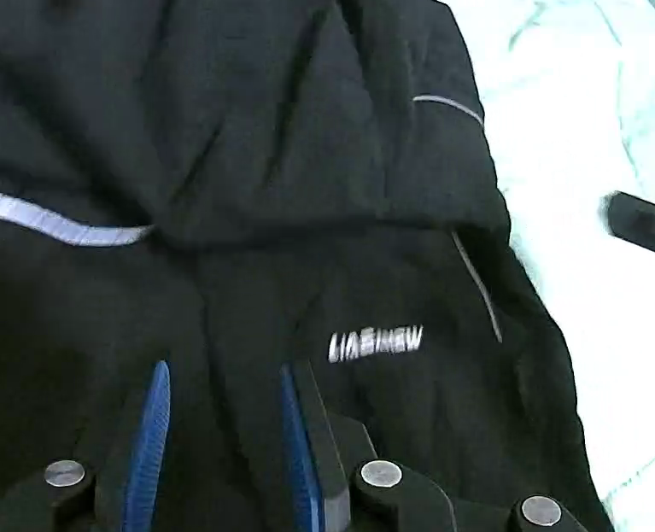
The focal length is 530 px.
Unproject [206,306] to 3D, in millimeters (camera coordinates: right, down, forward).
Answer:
(-56, 19, 242)

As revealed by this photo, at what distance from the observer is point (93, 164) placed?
23.0 cm

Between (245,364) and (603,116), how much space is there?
62.3 centimetres

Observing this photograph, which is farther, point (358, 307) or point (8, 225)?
point (358, 307)

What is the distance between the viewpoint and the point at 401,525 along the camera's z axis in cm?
7.2

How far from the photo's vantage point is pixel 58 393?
182mm

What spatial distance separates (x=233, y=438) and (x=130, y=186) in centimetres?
12.8

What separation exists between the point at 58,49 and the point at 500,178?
412 millimetres

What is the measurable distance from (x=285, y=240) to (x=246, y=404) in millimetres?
96

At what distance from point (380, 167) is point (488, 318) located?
132 millimetres

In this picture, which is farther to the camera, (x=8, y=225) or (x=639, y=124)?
(x=639, y=124)

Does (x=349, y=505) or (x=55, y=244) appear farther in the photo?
(x=55, y=244)

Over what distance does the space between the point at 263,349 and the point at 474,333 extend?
0.168 metres

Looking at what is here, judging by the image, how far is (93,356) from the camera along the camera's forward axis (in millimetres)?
198

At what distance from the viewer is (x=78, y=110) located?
0.226 metres

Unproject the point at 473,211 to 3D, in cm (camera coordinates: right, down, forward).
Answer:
(11.3, -4.0, 39.5)

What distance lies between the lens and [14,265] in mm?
187

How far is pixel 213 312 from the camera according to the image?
0.798 ft

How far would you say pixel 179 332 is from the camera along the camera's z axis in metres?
0.228

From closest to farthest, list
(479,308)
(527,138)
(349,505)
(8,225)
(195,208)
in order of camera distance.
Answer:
(349,505) → (8,225) → (195,208) → (479,308) → (527,138)

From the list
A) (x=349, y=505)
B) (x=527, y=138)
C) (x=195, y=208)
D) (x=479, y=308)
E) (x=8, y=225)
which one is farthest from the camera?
(x=527, y=138)

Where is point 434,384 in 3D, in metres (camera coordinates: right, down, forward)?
(0.066, 0.071, 0.311)

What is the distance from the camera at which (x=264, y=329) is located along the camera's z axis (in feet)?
0.841
